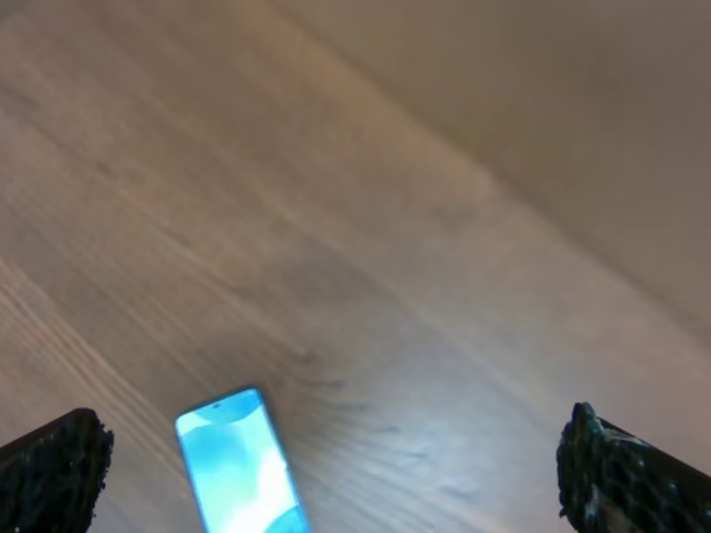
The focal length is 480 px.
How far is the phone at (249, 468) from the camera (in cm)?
37.5
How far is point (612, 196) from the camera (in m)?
0.484
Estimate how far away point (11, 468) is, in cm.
7.0
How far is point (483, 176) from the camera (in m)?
0.483
